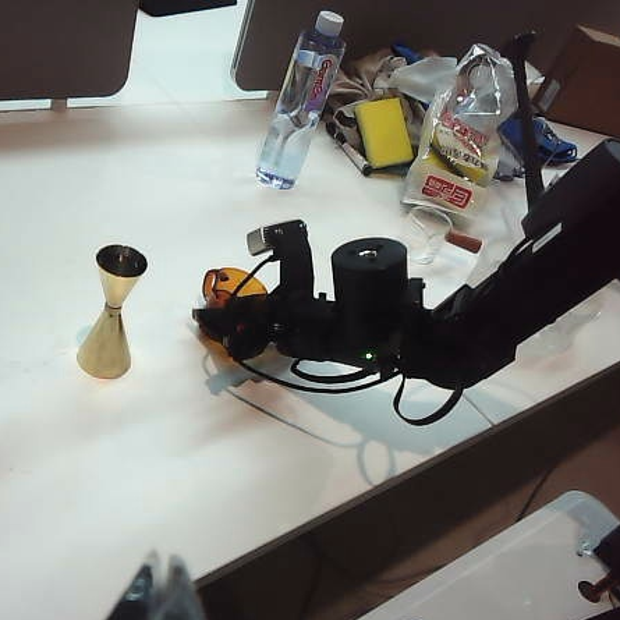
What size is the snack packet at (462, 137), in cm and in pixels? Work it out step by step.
True size ≈ 26.7 cm
Endpoints: (440, 207), (490, 49)
Size in the image = sqrt((490 - 440)^2 + (207 - 49)^2) = 166 px
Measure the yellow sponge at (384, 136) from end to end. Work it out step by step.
True size ≈ 10.6 cm
Endpoints: (375, 100), (391, 165)
Size in the image = sqrt((391 - 375)^2 + (165 - 100)^2) = 67 px
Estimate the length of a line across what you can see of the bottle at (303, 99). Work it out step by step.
True size ≈ 5.8 cm
Endpoints: (281, 92), (322, 106)
Size in the image = sqrt((322 - 281)^2 + (106 - 92)^2) = 43 px
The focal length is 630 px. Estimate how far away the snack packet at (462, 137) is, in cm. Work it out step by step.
Distance = focal length * true size / size in the image = 630 * 26.7 / 166 = 101.3 cm
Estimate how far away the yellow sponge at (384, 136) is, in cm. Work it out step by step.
Distance = focal length * true size / size in the image = 630 * 10.6 / 67 = 99.7 cm
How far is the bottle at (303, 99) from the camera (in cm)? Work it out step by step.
Distance = focal length * true size / size in the image = 630 * 5.8 / 43 = 85.0 cm
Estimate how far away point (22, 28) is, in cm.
80.4
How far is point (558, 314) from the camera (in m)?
0.460
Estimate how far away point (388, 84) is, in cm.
104.3
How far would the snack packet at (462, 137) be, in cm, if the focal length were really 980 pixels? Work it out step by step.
Distance = focal length * true size / size in the image = 980 * 26.7 / 166 = 157.6 cm
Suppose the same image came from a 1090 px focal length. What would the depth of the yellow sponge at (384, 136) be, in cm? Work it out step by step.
Distance = focal length * true size / size in the image = 1090 * 10.6 / 67 = 172.4 cm
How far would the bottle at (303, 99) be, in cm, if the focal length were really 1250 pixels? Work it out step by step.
Distance = focal length * true size / size in the image = 1250 * 5.8 / 43 = 168.6 cm
